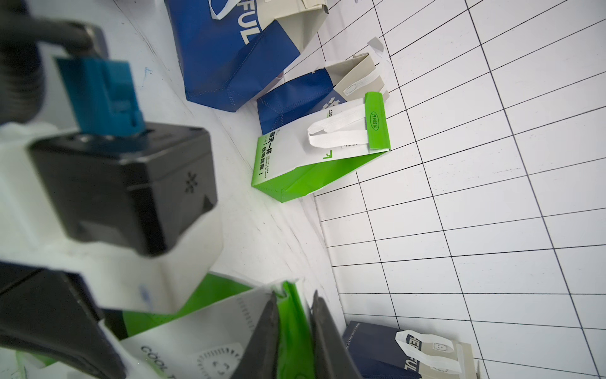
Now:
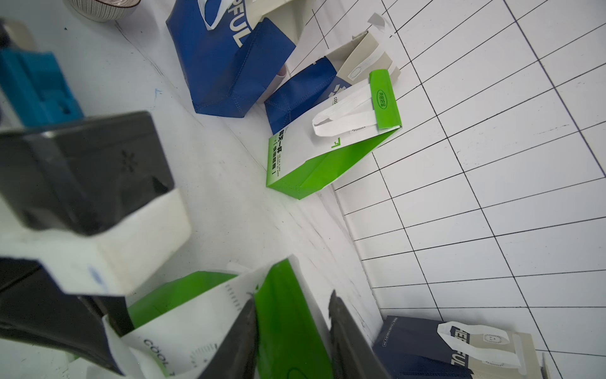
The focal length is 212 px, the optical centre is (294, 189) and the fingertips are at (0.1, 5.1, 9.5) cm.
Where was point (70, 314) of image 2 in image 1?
[68, 318]
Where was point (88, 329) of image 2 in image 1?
[84, 335]
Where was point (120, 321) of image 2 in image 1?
[113, 325]
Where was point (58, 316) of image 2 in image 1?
[53, 320]
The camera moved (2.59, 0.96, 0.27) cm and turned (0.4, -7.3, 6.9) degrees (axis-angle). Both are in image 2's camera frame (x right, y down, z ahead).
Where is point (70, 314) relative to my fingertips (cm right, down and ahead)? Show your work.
Same point in image 1: (68, 318)
Lens distortion: small
With the camera's turn undone = (68, 318) rotated by (-0.4, 7.3, -6.9) degrees = (133, 328)
Disparity in x = 133 - 70 = 63 px
Pixels from centre = 133 - 294 = -161 px
Depth = (focal length * move right - pixels from centre * move ahead) / disparity = (212 * 2.59 - (-161) * 0.27) / 63 = (549.08 - (-43.47)) / 63 = 592.55 / 63 = 9.4 cm
Right of the camera ≈ -10.0 cm
Down from the camera ≈ 5.2 cm
From the fingertips = (right, down, depth) - fingertips = (-10.0, 5.2, 9.4) - (0.1, 5.1, 9.5) = (-10.1, 0.1, -0.1) cm
Between the fingers? no
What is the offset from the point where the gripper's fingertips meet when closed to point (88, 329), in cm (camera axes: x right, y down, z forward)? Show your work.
Same point in image 1: (84, 335)
Lens distortion: small
With the camera's turn undone = (84, 335) rotated by (-0.4, 7.3, -6.9) degrees = (147, 343)
Disparity in x = 147 - 88 = 59 px
Pixels from centre = 147 - 294 = -147 px
Depth = (focal length * move right - pixels from centre * move ahead) / disparity = (212 * 2.59 - (-147) * 0.27) / 59 = (549.08 - (-39.69)) / 59 = 588.77 / 59 = 10.0 cm
Right of the camera ≈ -9.8 cm
Down from the camera ≈ 6.2 cm
From the fingertips = (right, down, depth) - fingertips = (-9.8, 6.2, 10.0) - (0.1, 5.1, 9.5) = (-9.9, 1.1, 0.5) cm
Between the fingers? no
